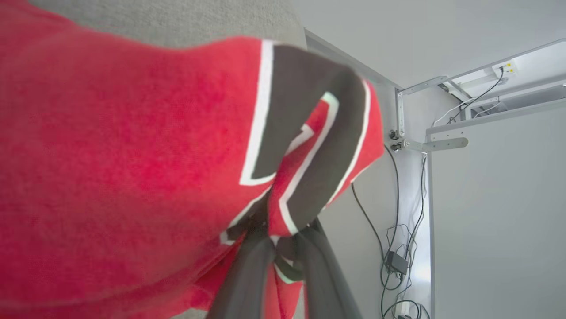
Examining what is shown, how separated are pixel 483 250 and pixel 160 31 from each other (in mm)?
848

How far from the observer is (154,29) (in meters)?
0.153

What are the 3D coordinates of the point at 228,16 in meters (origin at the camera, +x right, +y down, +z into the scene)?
(-0.050, -0.134, 0.202)

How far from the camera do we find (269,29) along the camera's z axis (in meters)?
0.238

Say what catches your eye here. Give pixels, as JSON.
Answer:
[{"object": "garment", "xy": [133, 155]}]

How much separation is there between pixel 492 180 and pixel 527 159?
94 mm

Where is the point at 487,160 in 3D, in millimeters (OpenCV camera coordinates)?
(576, 1, 592)

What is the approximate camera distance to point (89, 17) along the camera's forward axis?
0.423 feet

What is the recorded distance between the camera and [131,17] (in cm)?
14.4

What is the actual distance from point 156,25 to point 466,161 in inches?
31.77

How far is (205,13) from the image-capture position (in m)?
0.184

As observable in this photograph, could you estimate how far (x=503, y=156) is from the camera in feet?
1.840

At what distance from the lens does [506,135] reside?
557mm

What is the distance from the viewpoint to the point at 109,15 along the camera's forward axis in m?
0.136
